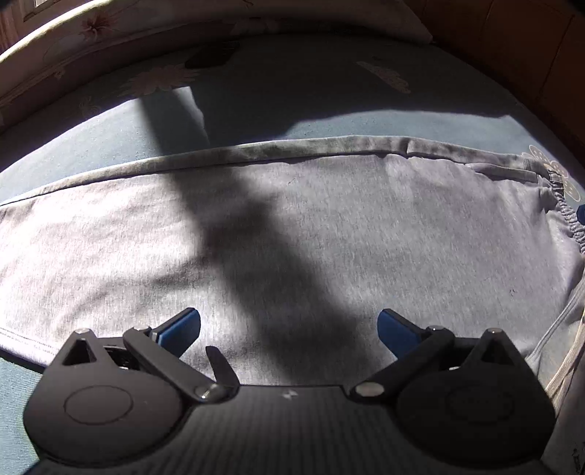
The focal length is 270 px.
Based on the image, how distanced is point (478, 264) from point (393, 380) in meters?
0.188

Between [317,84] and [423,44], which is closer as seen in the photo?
[317,84]

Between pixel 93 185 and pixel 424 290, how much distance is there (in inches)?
12.25

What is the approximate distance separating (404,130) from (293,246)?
214 mm

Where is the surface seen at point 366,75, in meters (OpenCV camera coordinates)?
(0.130, -0.286, 0.382)

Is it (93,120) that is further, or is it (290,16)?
(290,16)

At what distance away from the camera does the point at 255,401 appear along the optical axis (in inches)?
2.16

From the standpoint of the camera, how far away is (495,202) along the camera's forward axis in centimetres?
22.9

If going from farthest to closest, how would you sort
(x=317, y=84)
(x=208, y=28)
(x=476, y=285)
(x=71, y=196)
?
(x=208, y=28), (x=317, y=84), (x=71, y=196), (x=476, y=285)

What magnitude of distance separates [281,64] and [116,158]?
314 millimetres

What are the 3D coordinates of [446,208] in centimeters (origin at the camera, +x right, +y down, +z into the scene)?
(14.3, -3.4, 21.8)

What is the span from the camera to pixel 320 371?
0.150 m

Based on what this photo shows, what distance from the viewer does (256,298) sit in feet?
0.570

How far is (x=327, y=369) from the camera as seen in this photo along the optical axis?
5.95 inches

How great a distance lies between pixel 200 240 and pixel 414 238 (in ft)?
0.545

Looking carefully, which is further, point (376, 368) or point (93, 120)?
point (93, 120)

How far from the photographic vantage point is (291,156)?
245 millimetres

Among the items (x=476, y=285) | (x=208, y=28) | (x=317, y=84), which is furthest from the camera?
(x=208, y=28)

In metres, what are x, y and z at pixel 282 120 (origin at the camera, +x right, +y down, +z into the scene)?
(-0.008, -0.140, 0.283)

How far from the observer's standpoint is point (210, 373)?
0.476 feet

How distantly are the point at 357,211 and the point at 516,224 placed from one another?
0.187 meters

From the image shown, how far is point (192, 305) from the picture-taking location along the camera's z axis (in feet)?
0.550

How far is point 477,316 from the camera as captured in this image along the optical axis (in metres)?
0.168
